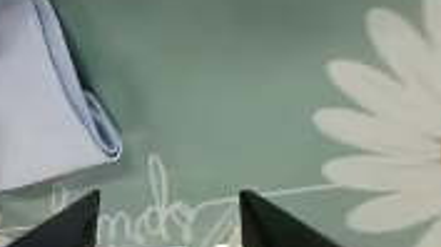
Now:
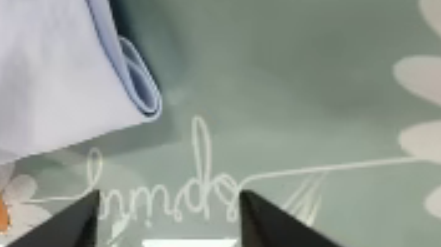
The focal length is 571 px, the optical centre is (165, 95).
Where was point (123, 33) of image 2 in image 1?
[87, 89]
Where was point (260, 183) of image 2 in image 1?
[211, 208]
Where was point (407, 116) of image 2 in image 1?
[326, 152]
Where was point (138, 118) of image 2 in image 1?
[101, 158]
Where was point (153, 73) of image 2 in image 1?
[112, 119]
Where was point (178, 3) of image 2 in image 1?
[133, 63]
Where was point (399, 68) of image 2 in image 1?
[317, 117]
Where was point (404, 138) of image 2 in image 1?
[326, 169]
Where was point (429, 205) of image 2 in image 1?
[350, 221]
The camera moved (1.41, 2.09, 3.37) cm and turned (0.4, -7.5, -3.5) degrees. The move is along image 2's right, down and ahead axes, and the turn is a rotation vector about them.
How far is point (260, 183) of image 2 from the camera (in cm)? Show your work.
Match in image 1: (211, 208)
Lens distortion: small
With the camera's turn undone = (211, 208) rotated by (-0.4, 7.5, 3.5) degrees = (280, 219)
Disparity in y = 219 - 183 = 36 px
Pixels from centre = 219 - 95 = 124 px
Depth = (focal length · move down - pixels from centre · move ahead) / disparity = (571 · 2.09 - 124 · 3.37) / 36 = (1193.39 - 417.88) / 36 = 775.51 / 36 = 21.5 cm
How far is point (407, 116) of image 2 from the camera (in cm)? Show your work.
Match in image 1: (326, 152)
Lens distortion: small
With the camera's turn undone = (326, 152) rotated by (-0.4, 7.5, 3.5) degrees = (406, 171)
Disparity in y = 171 - 116 = 55 px
Pixels from centre = 171 - 95 = 76 px
Depth = (focal length · move down - pixels from centre · move ahead) / disparity = (571 · 2.09 - 76 · 3.37) / 55 = (1193.39 - 256.12) / 55 = 937.27 / 55 = 17.0 cm
